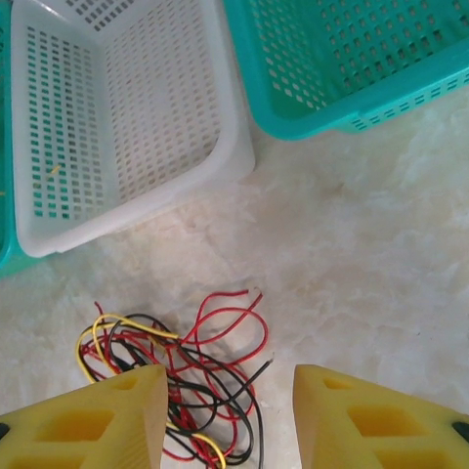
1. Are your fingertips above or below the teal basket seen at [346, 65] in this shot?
The fingertips appear below the teal basket seen at [346, 65] in the shot.
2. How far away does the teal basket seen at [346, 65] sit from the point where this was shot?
Its depth is about 33cm.
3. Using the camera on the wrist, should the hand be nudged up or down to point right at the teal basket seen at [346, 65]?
Nudge it up.
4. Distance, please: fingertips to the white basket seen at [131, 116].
The gap is 43cm.
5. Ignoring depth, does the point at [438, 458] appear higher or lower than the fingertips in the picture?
In the picture, the point at [438, 458] appears lower than the fingertips.
